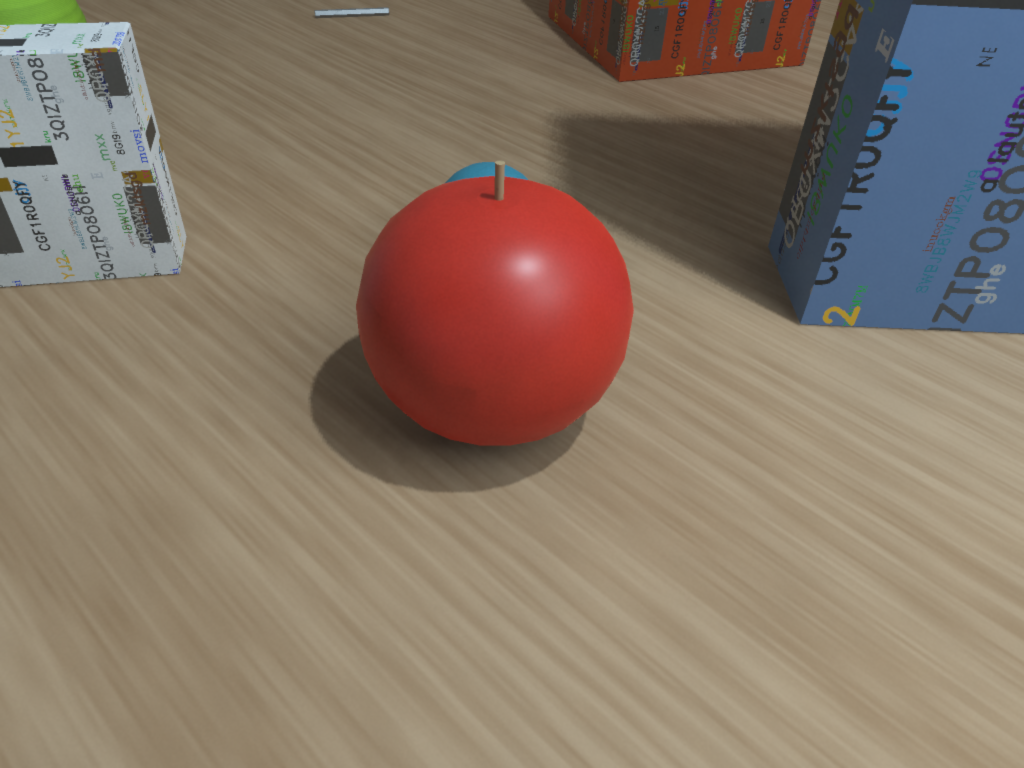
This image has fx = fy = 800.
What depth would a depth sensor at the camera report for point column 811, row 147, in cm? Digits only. 29.7
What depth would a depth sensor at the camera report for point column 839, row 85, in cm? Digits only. 27.4
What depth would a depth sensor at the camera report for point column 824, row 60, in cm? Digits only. 28.8
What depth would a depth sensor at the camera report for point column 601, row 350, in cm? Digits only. 21.3
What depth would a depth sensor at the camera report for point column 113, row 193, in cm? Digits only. 28.4
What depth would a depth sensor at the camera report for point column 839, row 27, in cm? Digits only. 27.6
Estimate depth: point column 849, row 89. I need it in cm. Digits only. 26.5
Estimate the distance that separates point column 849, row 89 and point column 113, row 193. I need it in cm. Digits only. 25.4
